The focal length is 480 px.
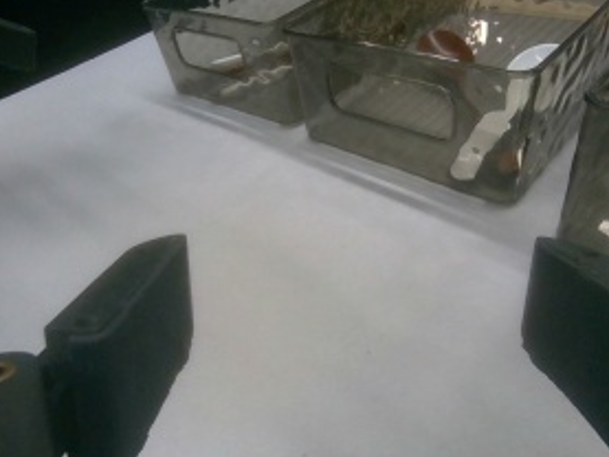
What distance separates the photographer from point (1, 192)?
35.6 cm

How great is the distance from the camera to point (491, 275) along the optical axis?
22.2cm

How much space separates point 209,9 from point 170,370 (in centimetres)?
41.9

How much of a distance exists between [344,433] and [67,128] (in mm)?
361

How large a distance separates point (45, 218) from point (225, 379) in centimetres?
19.3

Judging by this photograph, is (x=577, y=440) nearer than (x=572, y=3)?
Yes

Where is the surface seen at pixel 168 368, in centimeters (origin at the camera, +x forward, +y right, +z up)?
(8.3, -2.4, -2.4)

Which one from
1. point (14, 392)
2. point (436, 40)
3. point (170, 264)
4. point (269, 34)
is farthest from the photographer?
point (436, 40)

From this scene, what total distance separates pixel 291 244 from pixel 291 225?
0.053ft

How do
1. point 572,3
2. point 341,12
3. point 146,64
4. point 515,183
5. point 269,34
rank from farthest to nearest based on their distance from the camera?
point 146,64 > point 572,3 > point 341,12 > point 269,34 > point 515,183

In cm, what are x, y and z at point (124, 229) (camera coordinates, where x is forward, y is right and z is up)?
(29.6, -11.1, -0.1)

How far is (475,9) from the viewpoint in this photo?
0.445 metres

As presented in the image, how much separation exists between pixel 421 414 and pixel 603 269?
11.9 centimetres

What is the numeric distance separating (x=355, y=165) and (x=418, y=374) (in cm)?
14.9

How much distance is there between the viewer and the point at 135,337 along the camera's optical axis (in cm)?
7.1

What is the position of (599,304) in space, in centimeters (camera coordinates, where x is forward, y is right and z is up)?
(7.5, 4.7, -1.2)

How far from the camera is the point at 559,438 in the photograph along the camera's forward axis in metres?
0.165

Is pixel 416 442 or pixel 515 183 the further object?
pixel 515 183

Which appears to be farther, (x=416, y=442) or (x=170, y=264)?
(x=416, y=442)

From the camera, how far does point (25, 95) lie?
0.484 m

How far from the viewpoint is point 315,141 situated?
1.090 feet

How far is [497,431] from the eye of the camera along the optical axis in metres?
0.170

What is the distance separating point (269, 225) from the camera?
0.276 meters
